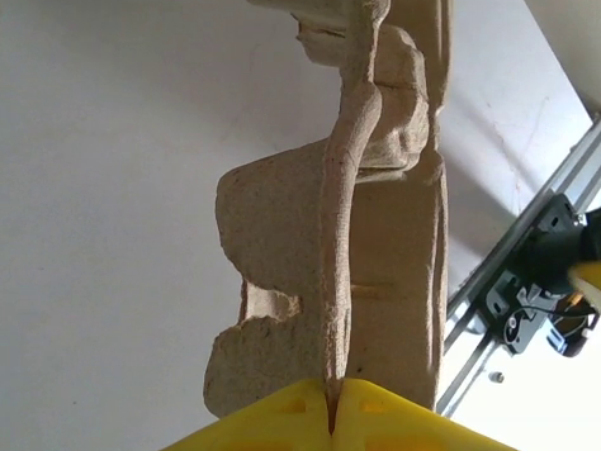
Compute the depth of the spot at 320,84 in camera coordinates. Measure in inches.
16.2 inches.

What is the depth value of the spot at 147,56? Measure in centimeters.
33.9 centimeters.

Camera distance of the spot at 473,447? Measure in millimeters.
65 millimeters.

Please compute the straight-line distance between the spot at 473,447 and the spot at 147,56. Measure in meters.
0.334 meters.

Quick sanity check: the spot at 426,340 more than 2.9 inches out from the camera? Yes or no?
Yes.

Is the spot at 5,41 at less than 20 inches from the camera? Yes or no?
Yes.

